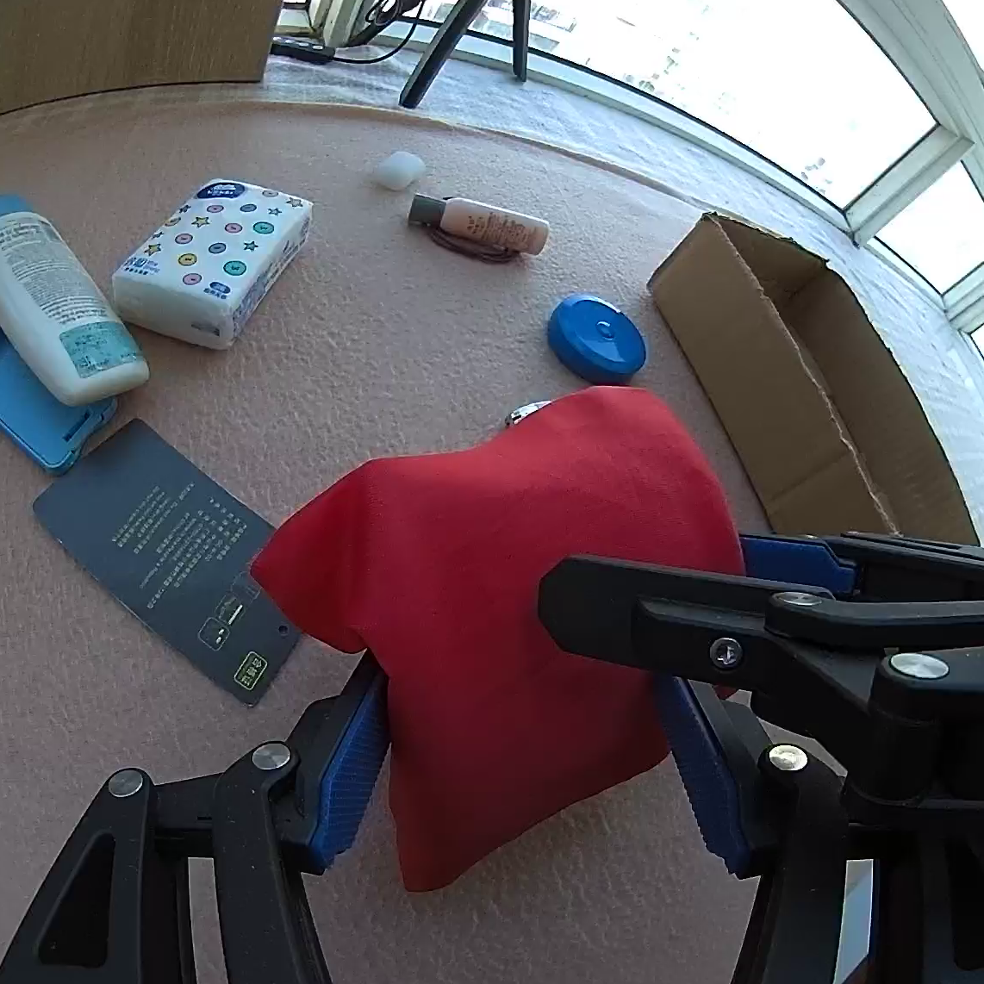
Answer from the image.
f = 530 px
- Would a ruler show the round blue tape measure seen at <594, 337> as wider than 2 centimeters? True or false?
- true
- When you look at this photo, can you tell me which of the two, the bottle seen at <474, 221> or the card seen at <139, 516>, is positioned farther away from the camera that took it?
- the bottle
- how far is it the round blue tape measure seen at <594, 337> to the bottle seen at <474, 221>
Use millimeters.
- around 86 millimeters
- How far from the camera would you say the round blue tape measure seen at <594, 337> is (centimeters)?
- around 23.6 centimeters
